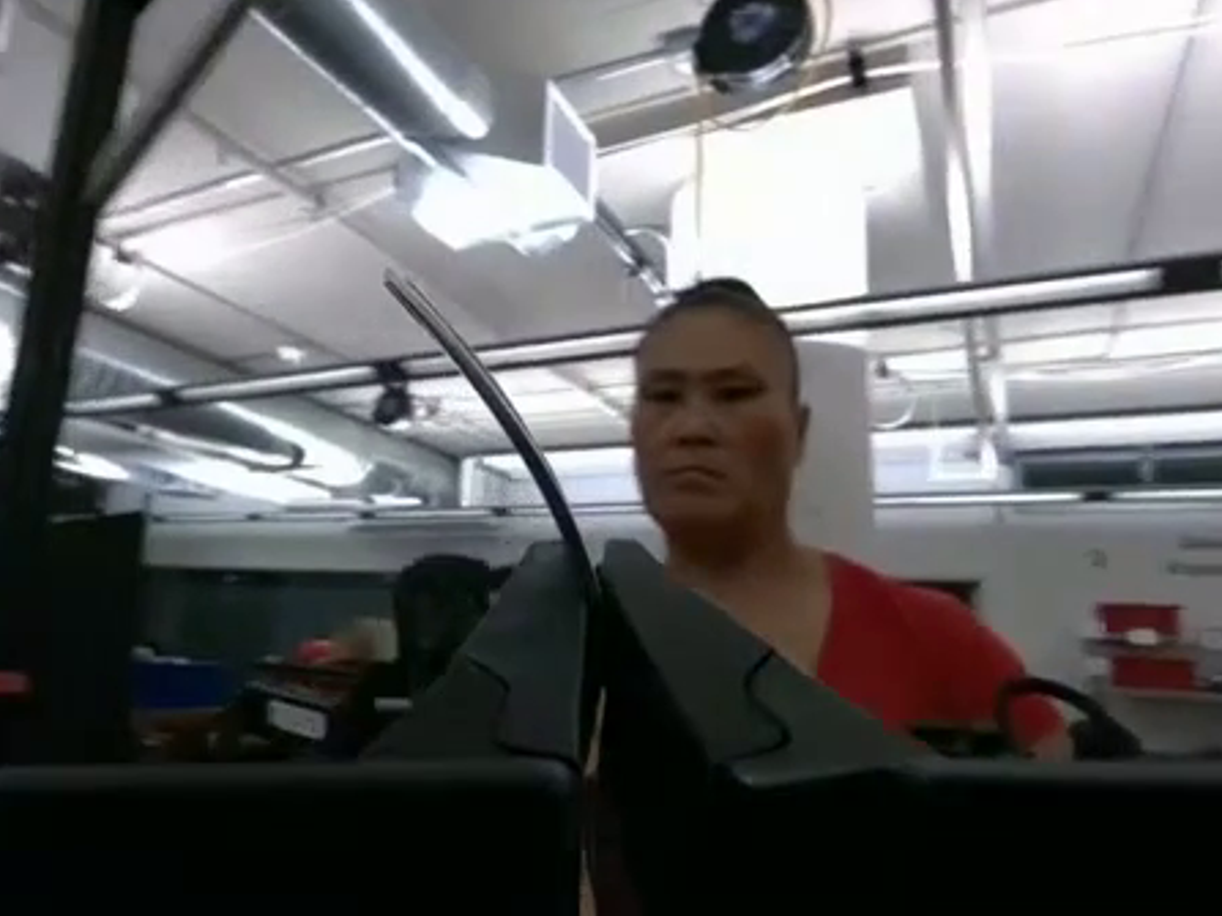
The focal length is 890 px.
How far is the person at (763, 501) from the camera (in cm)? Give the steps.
Physical size ≈ 34.5 cm
Endpoints: (645, 333), (926, 731)
Apparent size = √((926 − 645)² + (731 − 333)²) = 487 px
Depth = focal length × physical size ÷ apparent size = 890 × 34.5 ÷ 487 = 63.0 cm
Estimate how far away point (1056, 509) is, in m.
4.442
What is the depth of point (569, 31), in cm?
247.8
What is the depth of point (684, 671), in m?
0.071
